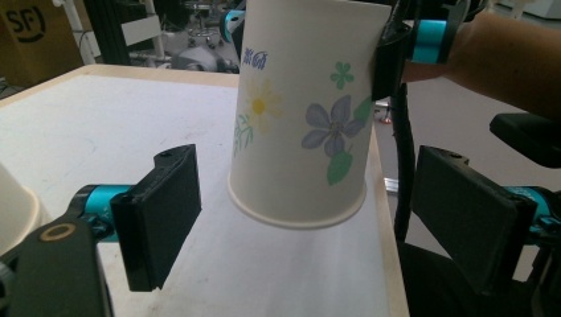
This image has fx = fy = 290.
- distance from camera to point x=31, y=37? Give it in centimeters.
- Roughly 191.5 cm from the viewpoint.
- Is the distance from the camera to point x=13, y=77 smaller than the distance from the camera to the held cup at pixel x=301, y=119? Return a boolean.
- False
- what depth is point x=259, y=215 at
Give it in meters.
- Estimated at 0.115 m.
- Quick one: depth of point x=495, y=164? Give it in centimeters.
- Close to 129.6 cm.
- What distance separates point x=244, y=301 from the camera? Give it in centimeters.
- Around 18.3 cm.
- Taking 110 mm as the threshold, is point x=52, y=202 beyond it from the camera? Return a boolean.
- True
